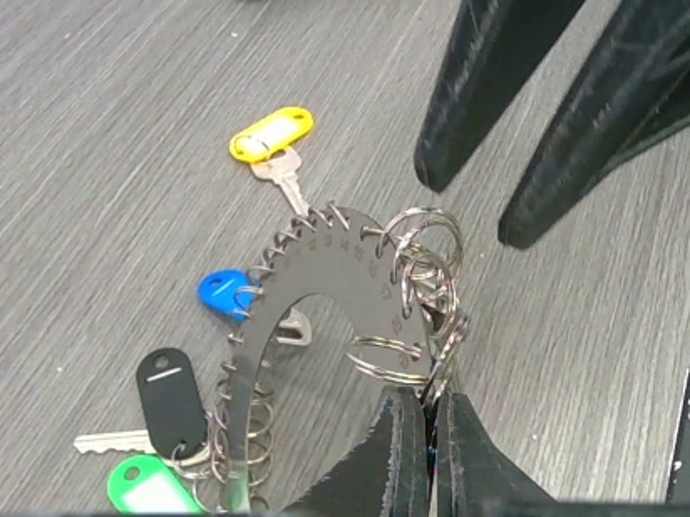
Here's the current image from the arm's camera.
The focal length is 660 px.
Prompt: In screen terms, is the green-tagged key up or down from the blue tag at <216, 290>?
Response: Down.

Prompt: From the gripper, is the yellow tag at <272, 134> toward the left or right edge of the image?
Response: Left.

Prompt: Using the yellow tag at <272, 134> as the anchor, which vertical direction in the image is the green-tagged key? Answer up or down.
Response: Down.

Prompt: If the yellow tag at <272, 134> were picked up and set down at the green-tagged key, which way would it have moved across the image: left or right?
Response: Left.

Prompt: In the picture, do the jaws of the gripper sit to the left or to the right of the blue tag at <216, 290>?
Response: Right.

